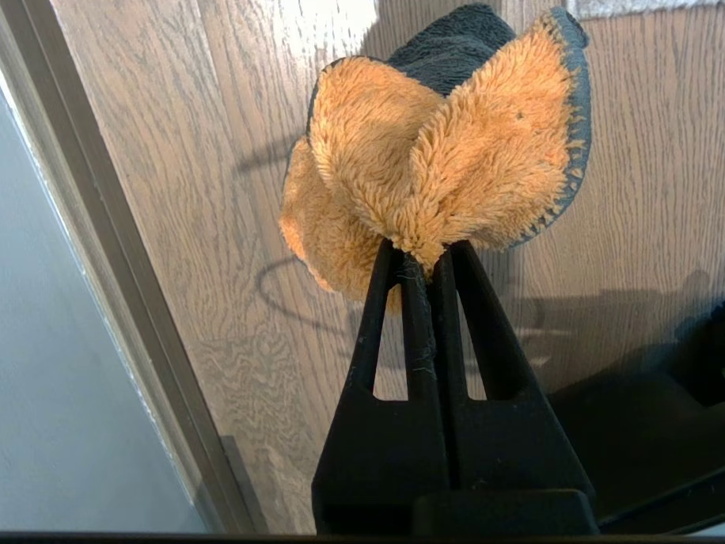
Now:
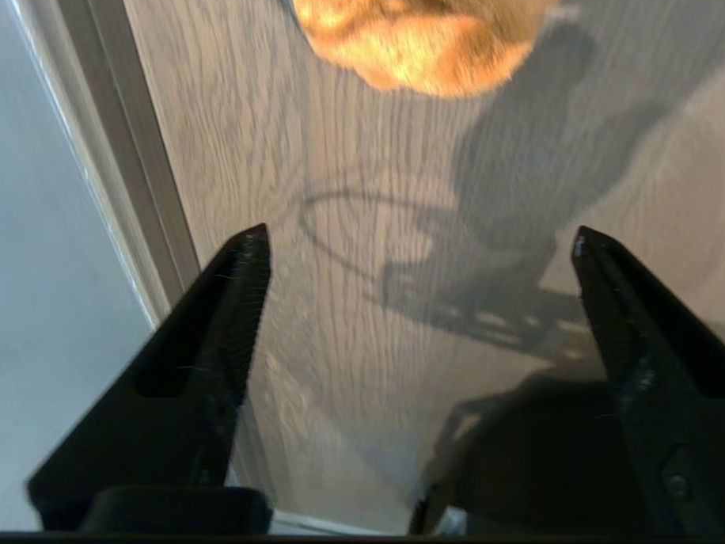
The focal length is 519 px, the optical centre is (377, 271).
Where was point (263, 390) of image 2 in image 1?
[272, 497]
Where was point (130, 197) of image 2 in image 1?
[121, 289]
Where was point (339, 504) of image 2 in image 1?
out of view
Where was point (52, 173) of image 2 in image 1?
[57, 265]
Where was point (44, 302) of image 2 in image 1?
[54, 375]
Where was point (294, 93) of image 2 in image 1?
[239, 178]
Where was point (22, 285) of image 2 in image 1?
[36, 356]
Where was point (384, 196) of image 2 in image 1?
hidden
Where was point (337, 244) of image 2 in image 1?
[303, 306]
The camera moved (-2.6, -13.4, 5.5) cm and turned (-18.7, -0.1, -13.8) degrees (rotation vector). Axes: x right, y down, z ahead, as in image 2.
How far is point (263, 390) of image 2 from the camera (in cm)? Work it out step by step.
In image 1: (272, 497)
Lens distortion: small
With the camera's turn undone = (272, 497) rotated by (18.7, 0.1, 13.8) degrees = (253, 288)
Shift in y = 288 - 390 = -102 px
Pixels from centre = 288 - 271 = 17 px
Depth = (focal length · move down - pixels from centre · move ahead) / shift = (519 · (-13.4) - 17 · 5.5) / (-102) = (-6954.6 - 93.5) / (-102) = -7048.1 / (-102) = 69.1 cm
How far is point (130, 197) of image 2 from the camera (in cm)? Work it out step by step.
In image 1: (121, 289)
Lens distortion: small
With the camera's turn undone = (121, 289) rotated by (18.7, 0.1, 13.8) degrees = (130, 50)
Shift in y = 50 - 197 = -147 px
Pixels from centre = 50 - 271 = -221 px
Depth = (focal length · move down - pixels from centre · move ahead) / shift = (519 · (-13.4) - (-221) · 5.5) / (-147) = (-6954.6 - (-1215.5)) / (-147) = -5739.1 / (-147) = 39.0 cm
